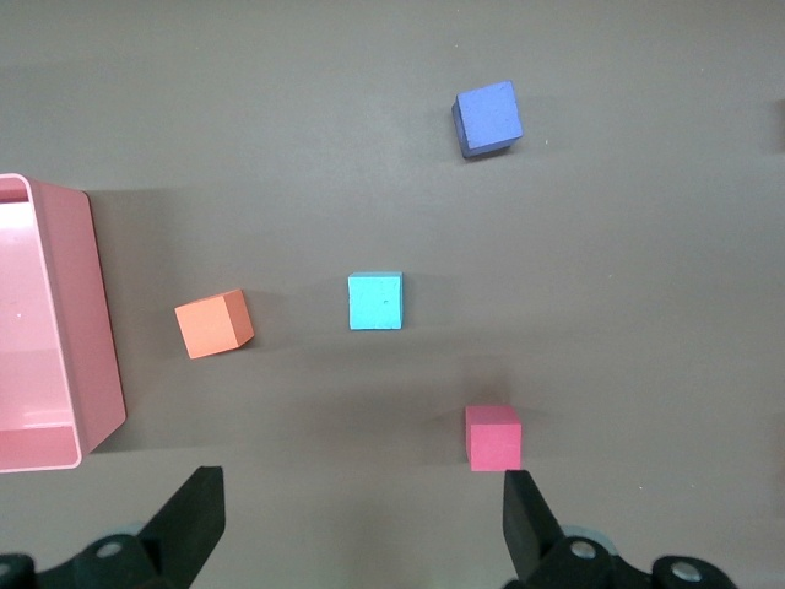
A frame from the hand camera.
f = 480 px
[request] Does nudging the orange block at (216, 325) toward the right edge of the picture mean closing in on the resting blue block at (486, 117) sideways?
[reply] Yes.
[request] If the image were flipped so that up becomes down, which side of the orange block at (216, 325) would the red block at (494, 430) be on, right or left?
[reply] Right.
